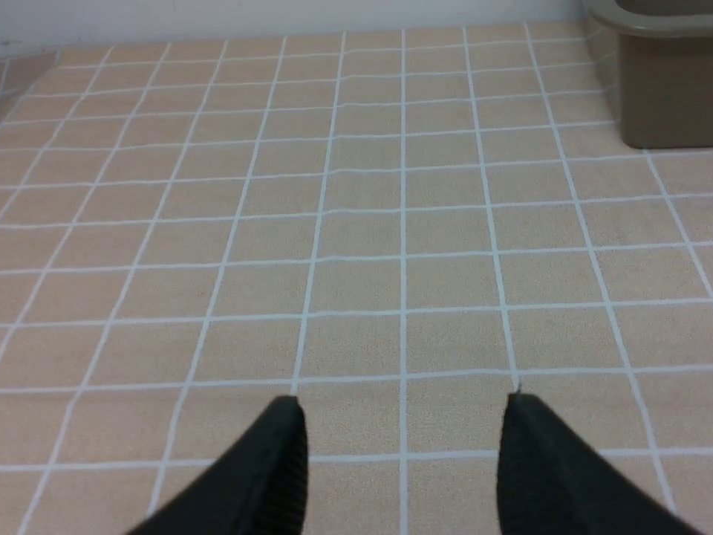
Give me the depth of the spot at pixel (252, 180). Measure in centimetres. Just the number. 41.0
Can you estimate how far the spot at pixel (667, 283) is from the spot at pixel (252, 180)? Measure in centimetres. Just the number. 24.0
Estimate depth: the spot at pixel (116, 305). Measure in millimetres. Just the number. 340
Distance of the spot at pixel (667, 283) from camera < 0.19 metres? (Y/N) N.
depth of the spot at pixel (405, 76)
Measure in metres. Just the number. 0.489
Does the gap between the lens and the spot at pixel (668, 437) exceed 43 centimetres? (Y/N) N.
